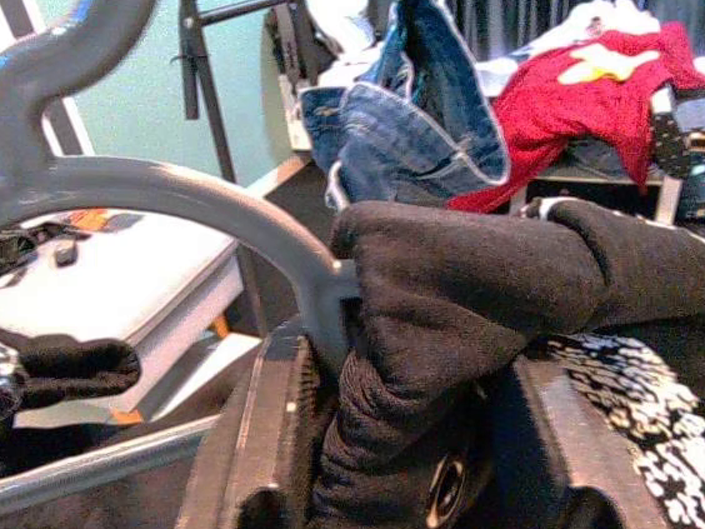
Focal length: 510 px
deeper object, the spot at pixel column 350, row 153 vs the spot at pixel column 575, row 527: The spot at pixel column 350, row 153
estimated 3D distance, the black garment at column 483, row 292 to the spot at pixel column 359, row 155: 38.1 cm
the spot at pixel column 20, row 64 camera depth: 7.1 cm
depth diff the spot at pixel column 430, row 55 - the spot at pixel column 285, row 518: 44.6 cm
estimated depth of the black garment at column 483, row 292: 7.6 cm
camera-to-spot at pixel column 69, row 469 distance: 12.3 cm
camera range to the spot at pixel column 359, row 155: 44.4 cm
line length the spot at pixel column 285, row 518 to the spot at pixel column 575, row 527: 3.8 cm
